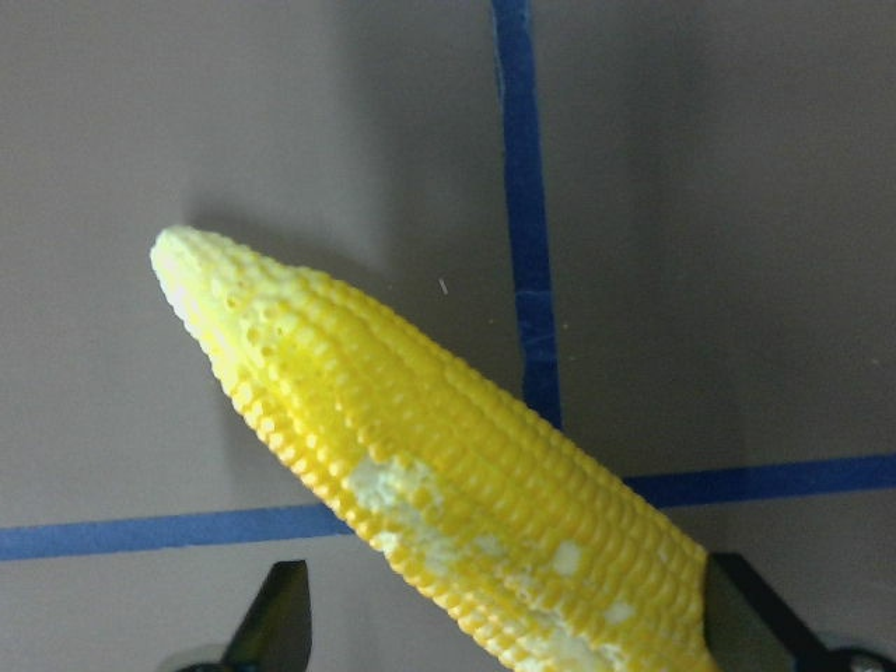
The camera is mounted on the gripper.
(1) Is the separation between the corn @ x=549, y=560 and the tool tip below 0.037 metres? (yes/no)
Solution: Yes.
